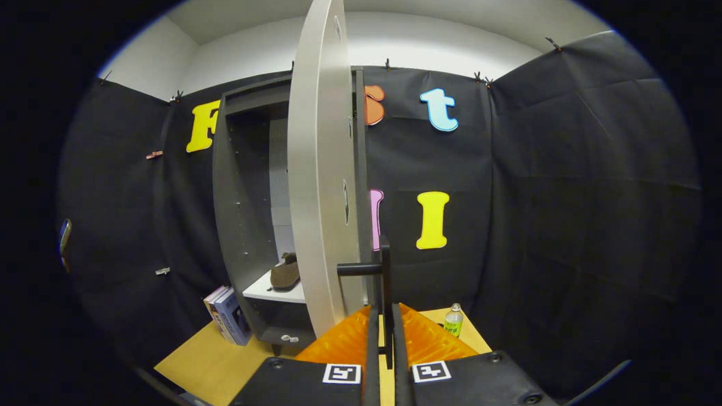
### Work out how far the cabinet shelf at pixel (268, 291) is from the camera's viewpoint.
It's 52.0 cm away.

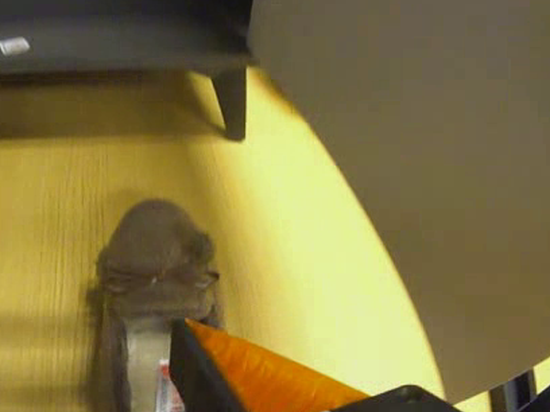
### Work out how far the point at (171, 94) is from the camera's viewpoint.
It's 53.0 cm away.

